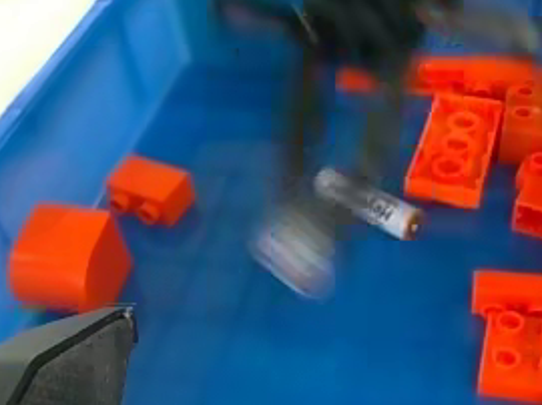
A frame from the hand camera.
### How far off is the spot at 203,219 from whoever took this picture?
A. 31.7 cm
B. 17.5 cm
A. 31.7 cm

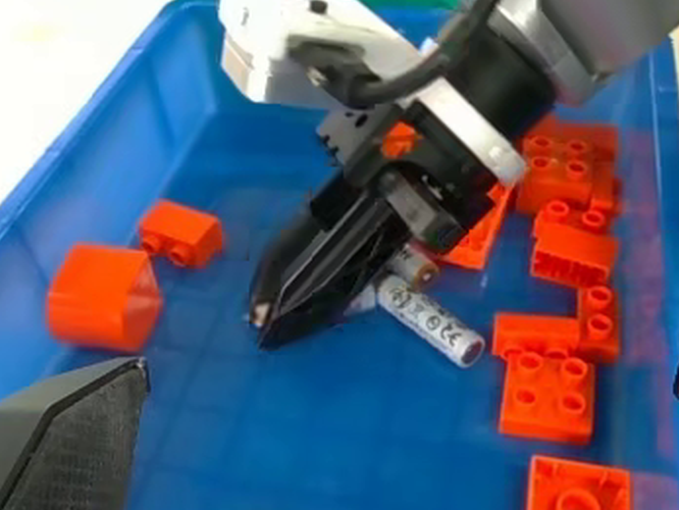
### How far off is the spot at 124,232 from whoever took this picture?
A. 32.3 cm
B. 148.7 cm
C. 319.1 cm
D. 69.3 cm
A. 32.3 cm

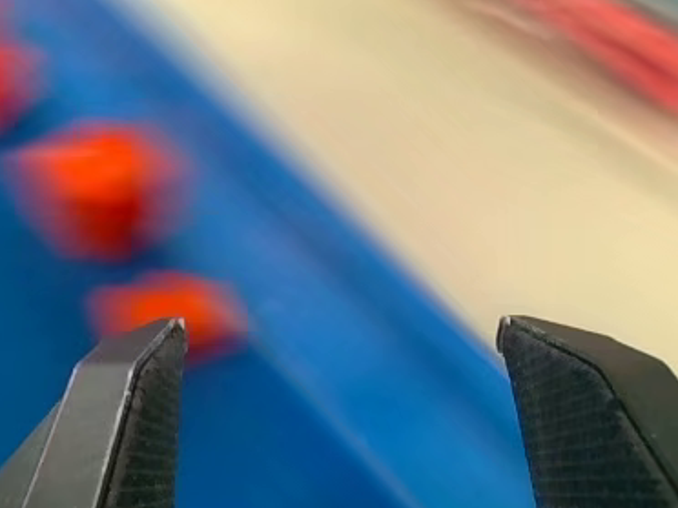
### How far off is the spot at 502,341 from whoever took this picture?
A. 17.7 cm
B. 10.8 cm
B. 10.8 cm

